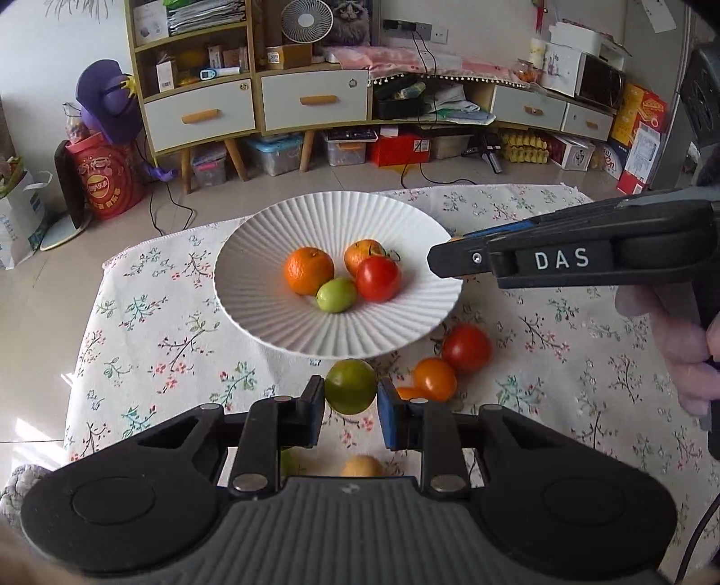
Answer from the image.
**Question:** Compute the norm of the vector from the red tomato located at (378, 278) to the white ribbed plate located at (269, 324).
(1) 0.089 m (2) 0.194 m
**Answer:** (1)

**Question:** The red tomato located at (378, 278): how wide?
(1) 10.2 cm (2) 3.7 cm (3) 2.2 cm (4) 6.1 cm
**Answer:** (2)

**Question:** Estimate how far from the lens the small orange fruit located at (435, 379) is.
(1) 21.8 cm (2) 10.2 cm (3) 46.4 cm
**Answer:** (1)

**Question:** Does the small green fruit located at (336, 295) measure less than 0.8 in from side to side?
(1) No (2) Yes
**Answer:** (1)

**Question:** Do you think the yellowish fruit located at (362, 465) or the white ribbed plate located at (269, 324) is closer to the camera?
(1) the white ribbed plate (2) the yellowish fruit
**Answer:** (2)

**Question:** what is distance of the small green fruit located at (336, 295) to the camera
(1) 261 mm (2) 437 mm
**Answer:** (1)

